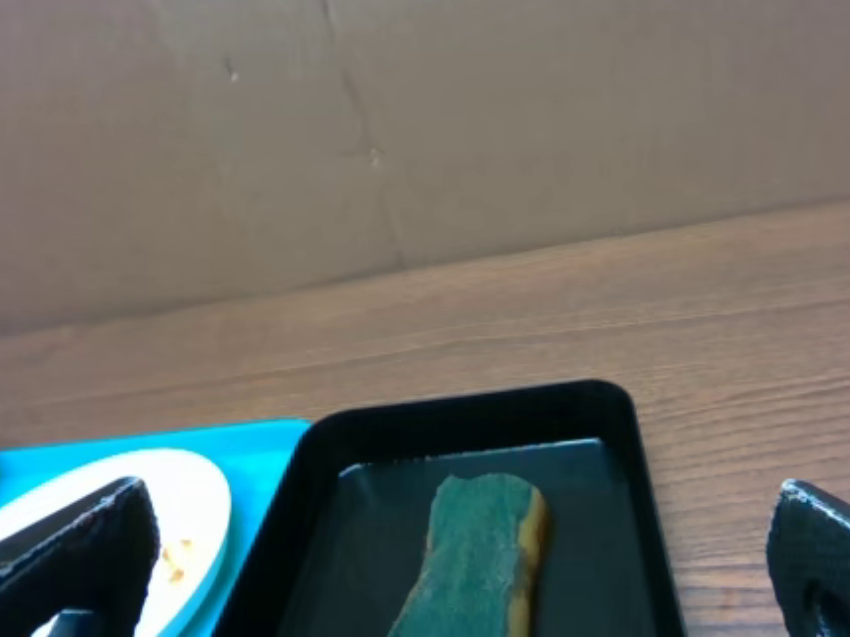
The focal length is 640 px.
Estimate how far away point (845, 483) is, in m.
0.30
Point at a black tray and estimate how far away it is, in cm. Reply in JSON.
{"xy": [327, 580], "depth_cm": 31.6}
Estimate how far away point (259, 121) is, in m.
0.59
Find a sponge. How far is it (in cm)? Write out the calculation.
Location: (489, 511)
Opposite edges: (425, 551), (536, 570)
Size in the image = √((536 − 425)² + (570 − 551)²) = 113 px
Real size ≈ 5.0 cm
Depth = focal length × real size / size in the image = 640 × 5.0 / 113 = 28.3 cm
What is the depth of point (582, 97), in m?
0.56
